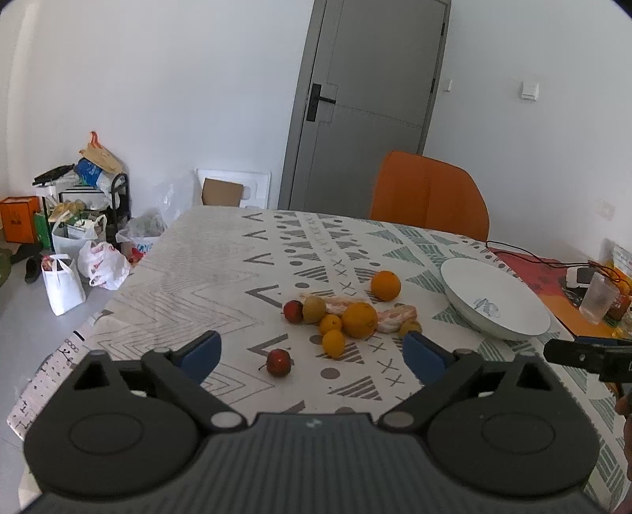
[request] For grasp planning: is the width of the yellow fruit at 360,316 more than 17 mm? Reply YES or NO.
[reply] YES
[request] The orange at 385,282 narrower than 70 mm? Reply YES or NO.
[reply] YES
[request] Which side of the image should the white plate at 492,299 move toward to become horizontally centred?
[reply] Left
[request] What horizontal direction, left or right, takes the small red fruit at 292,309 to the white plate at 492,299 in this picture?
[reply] Right
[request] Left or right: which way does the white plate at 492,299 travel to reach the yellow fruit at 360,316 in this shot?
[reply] Left
